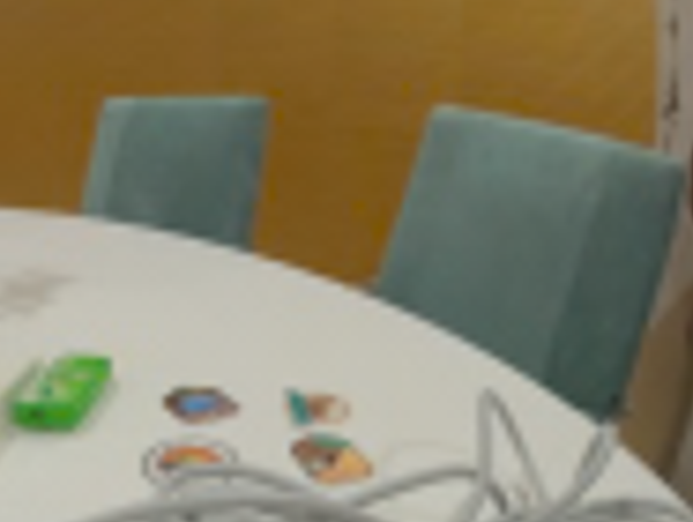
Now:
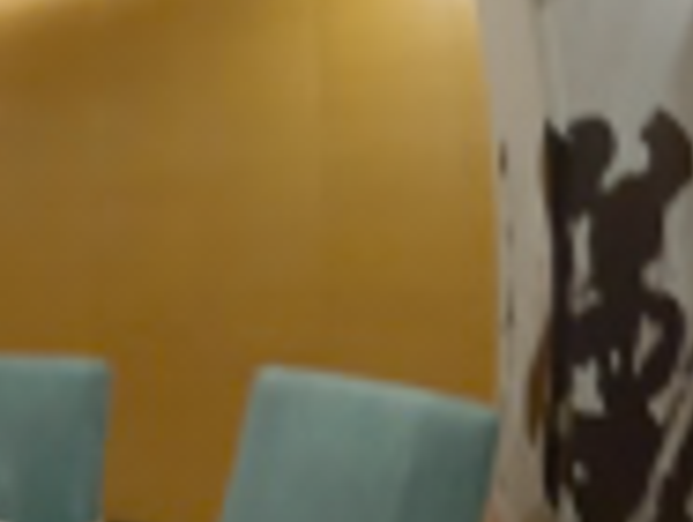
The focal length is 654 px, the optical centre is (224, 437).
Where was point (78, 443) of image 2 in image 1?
[230, 177]
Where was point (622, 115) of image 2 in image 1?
out of view
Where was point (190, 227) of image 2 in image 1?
[325, 4]
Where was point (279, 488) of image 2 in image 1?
[455, 220]
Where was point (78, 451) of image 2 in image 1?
[230, 185]
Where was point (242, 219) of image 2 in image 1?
[381, 0]
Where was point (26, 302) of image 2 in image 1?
[147, 73]
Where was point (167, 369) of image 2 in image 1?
[296, 141]
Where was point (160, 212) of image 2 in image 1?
out of view
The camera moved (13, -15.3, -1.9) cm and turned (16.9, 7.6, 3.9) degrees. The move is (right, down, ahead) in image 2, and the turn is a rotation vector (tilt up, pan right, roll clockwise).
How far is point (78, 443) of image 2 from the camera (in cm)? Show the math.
Match in image 1: (230, 177)
Lens distortion: too large to triangulate
Depth ≈ 140.3 cm
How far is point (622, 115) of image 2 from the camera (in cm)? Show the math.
Match in image 1: out of view, so can't triangulate
Depth ≈ 72.6 cm
